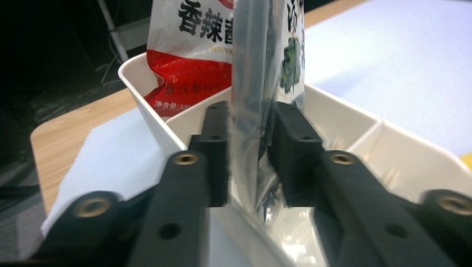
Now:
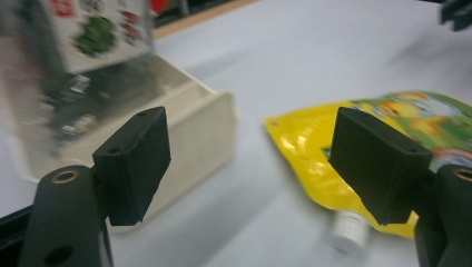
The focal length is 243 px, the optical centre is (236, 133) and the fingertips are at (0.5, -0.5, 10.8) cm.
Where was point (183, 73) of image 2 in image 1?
[332, 99]
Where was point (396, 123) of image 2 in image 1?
out of view
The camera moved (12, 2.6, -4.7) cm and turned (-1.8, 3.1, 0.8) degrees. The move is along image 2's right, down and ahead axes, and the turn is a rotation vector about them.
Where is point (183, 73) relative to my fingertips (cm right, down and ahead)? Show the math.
In image 1: (332, 99)
Lens distortion: small
With the camera's turn undone = (332, 99) rotated by (1.8, -3.1, -0.8) degrees = (317, 91)
Disparity in x = 317 - 183 = 134 px
Pixels from centre = 317 - 236 = 81 px
Depth = (focal length * move right - pixels from centre * move ahead) / disparity = (243 * 12 - 81 * (-4.7)) / 134 = (2916 - (-380.7)) / 134 = 3296.7 / 134 = 24.6 cm
Right of the camera = (x - centre x) * depth / focal length = (183 - 236) * 24.6 / 243 = -5.4 cm
Down from the camera = (y - centre y) * depth / focal length = (73 - 133) * 24.6 / 243 = -6.1 cm
Offset = (right, down, depth) - fingertips = (-5.4, -6.1, 24.6) - (0.5, -0.5, 10.8) = (-5.9, -5.6, 13.8) cm
Between the fingers? no
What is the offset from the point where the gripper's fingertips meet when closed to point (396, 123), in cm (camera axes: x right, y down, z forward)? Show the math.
In image 1: out of view, so can't triangulate
Estimated depth ~ 23.2 cm
Right of the camera ~ 15.5 cm
Down from the camera ~ -1.0 cm
Offset = (right, down, depth) - fingertips = (15.5, -1.0, 23.2) - (0.5, -0.5, 10.8) = (15.0, -0.5, 12.4) cm
Between the fingers? no
